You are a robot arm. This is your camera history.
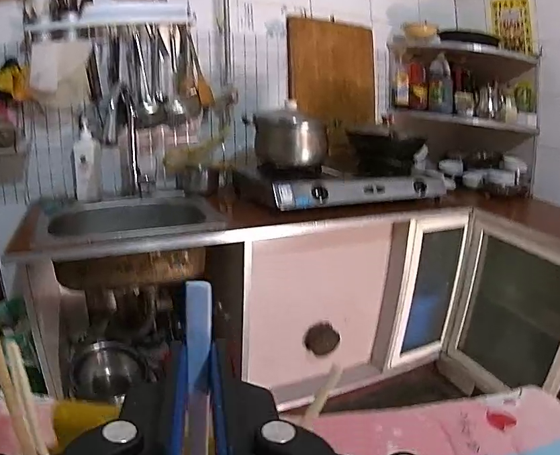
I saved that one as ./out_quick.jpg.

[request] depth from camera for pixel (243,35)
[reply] 147cm
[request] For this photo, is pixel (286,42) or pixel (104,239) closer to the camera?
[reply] pixel (104,239)
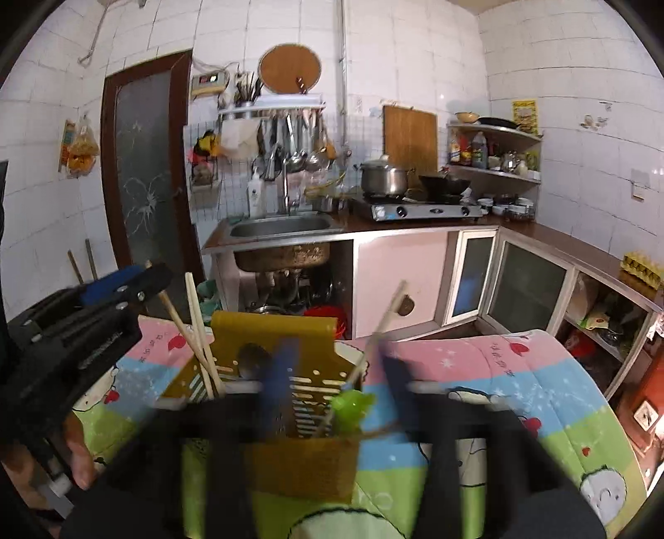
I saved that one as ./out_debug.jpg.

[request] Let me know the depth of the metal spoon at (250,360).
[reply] 19cm
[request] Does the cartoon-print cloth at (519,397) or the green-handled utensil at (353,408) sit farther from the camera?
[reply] the cartoon-print cloth
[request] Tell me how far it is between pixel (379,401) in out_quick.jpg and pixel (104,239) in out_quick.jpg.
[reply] 115cm
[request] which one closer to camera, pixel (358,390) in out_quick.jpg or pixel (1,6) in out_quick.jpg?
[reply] pixel (1,6) in out_quick.jpg
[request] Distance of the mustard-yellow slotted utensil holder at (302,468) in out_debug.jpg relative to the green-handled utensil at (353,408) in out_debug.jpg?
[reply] 8cm
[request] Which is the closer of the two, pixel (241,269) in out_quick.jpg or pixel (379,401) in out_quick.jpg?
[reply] pixel (241,269) in out_quick.jpg
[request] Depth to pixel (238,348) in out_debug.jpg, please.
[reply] 20cm
